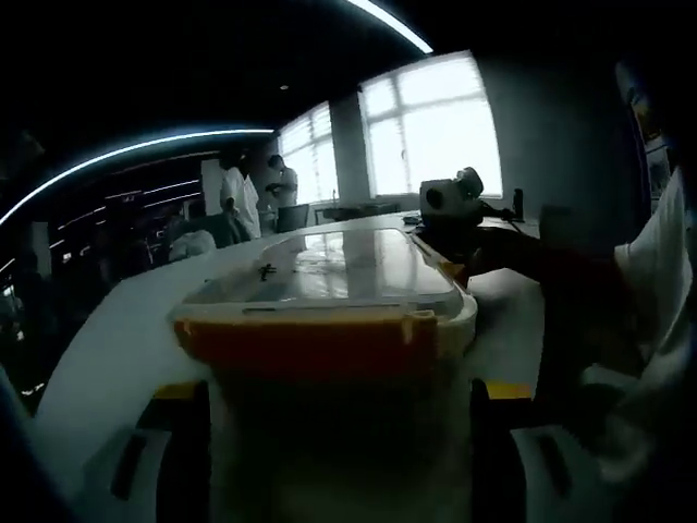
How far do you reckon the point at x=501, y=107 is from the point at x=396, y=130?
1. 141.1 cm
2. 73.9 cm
1
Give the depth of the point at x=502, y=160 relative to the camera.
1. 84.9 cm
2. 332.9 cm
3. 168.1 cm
3
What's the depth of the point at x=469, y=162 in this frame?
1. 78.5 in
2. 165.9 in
1
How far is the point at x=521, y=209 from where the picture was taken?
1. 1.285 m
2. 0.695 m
1
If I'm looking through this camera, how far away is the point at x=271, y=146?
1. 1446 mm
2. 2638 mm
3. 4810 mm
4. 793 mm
3
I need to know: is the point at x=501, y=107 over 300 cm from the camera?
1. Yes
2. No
2
